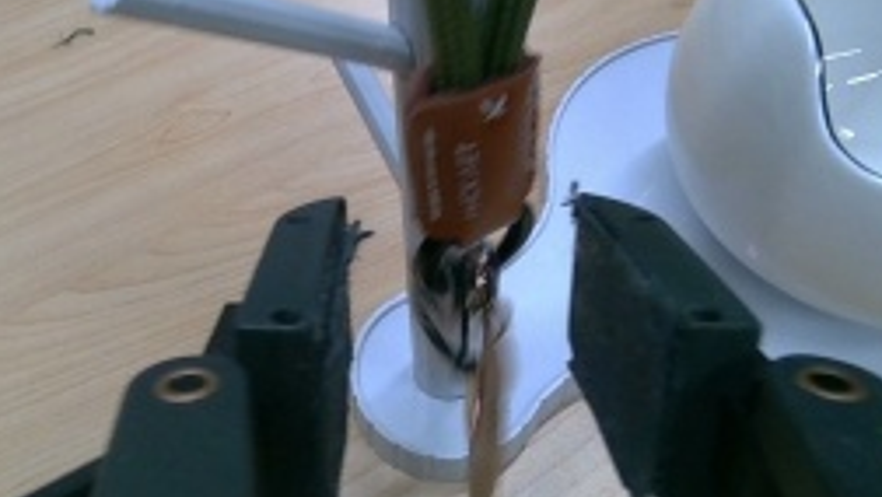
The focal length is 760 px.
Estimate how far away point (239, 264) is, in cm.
26.9
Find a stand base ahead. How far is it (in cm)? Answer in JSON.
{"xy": [610, 159], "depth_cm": 28.7}
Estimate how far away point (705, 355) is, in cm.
7.3
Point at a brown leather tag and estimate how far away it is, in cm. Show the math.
Location: (470, 127)
Edge pixels: (407, 148), (533, 148)
Size in pixels = 533 - 407 = 126 px
Real size: about 2.2 cm
Distance = focal length * real size / size in pixels = 760 * 2.2 / 126 = 13.3 cm
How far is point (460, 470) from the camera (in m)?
0.214
